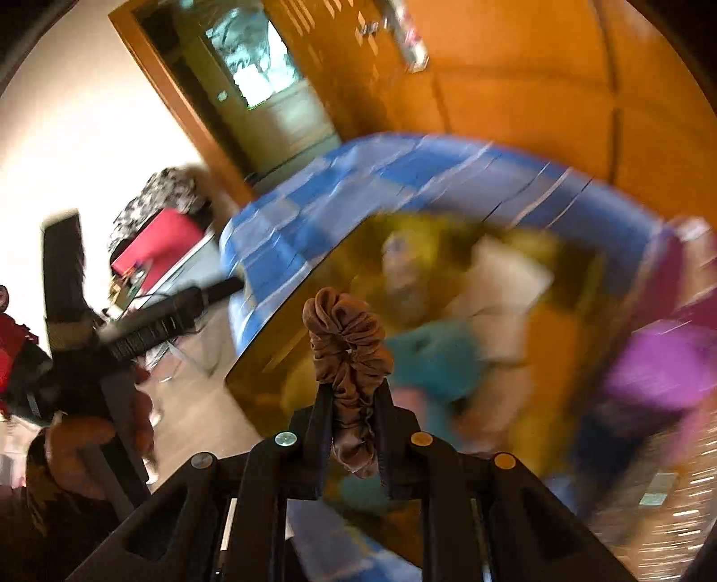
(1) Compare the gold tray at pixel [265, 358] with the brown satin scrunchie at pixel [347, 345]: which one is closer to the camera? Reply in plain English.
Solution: Between the gold tray at pixel [265, 358] and the brown satin scrunchie at pixel [347, 345], the one closer to the camera is the brown satin scrunchie.
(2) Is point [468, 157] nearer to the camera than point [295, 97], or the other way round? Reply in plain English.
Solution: Depth-wise, of point [295, 97] and point [468, 157], the nearer is point [468, 157].
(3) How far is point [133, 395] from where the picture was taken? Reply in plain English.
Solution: Measured from the camera, point [133, 395] is 138 mm away.
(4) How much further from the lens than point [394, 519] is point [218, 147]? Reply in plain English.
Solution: Measured from the camera, point [218, 147] sits behind point [394, 519] by 1107 mm.
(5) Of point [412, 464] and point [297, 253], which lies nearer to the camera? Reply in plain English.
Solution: From the camera's viewpoint, the closer of point [412, 464] and point [297, 253] is point [412, 464].
